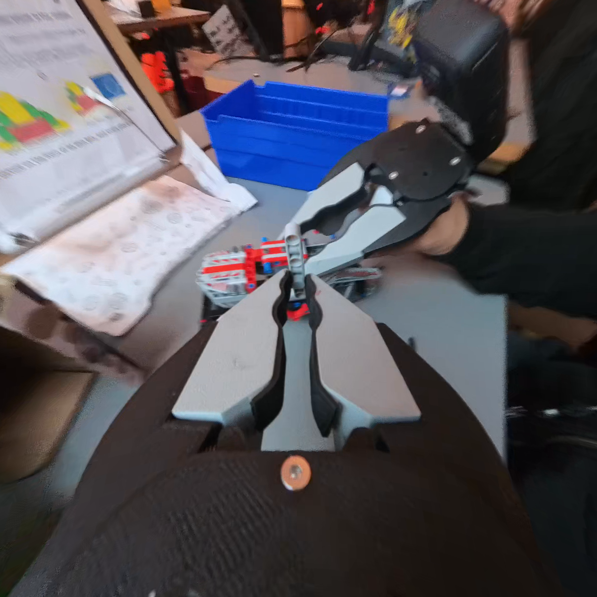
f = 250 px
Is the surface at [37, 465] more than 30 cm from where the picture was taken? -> no
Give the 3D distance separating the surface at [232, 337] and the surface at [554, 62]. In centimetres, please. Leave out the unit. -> 129.2
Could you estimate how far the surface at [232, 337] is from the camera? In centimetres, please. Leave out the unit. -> 8.8
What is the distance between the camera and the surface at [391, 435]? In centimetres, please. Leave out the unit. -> 6.0
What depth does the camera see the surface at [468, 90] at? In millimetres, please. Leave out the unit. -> 127
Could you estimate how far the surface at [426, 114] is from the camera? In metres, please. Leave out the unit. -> 0.526
